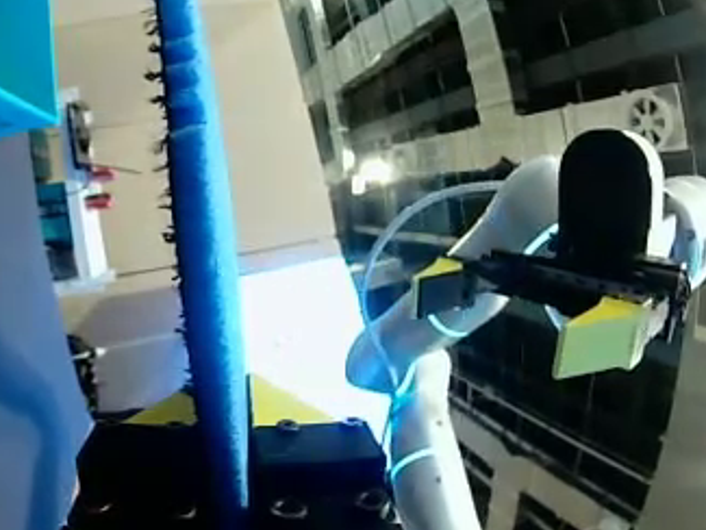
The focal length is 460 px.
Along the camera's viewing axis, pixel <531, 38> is 3.766 meters out.
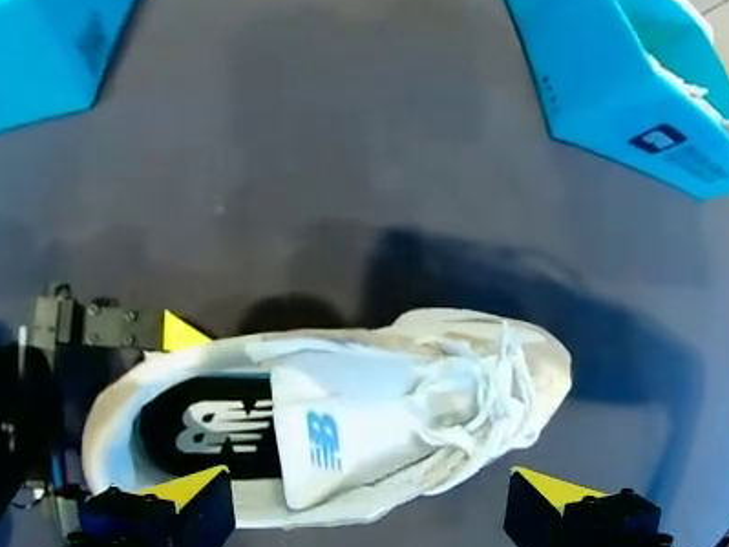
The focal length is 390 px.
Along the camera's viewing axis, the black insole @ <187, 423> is 0.175 meters out.
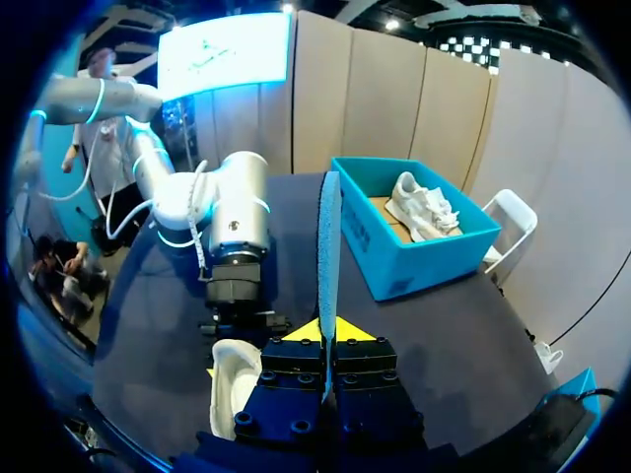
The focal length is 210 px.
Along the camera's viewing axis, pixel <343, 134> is 2.002 meters out.
